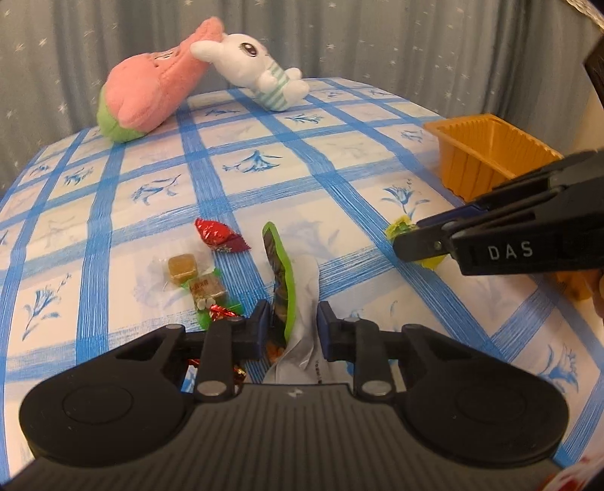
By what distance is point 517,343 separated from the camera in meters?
0.143

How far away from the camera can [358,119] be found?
40.3cm

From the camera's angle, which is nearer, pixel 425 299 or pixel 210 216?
pixel 425 299

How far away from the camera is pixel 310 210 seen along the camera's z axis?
24.2 cm

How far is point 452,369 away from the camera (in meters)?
0.061

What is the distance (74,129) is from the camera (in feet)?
1.525

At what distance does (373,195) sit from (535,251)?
19.0 cm

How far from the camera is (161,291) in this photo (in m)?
0.179

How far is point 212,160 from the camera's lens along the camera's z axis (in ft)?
1.001

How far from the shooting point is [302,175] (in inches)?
11.13

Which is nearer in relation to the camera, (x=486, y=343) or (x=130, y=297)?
(x=486, y=343)

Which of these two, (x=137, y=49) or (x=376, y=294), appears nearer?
(x=376, y=294)

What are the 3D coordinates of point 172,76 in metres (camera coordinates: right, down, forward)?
(-0.178, -0.236, 0.335)

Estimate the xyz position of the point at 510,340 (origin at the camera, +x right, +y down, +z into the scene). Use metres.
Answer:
(0.153, 0.071, 0.146)

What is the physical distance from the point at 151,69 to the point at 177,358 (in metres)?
0.405

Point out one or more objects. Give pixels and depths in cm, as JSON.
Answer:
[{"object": "brown candy", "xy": [181, 266], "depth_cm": 18.4}, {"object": "white rabbit plush", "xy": [261, 70], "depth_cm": 36.0}, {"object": "pink plush", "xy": [151, 81], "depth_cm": 30.9}, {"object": "red candy", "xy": [217, 234], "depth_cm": 19.3}]

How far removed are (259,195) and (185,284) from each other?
11.4cm

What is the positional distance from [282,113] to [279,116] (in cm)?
1.2
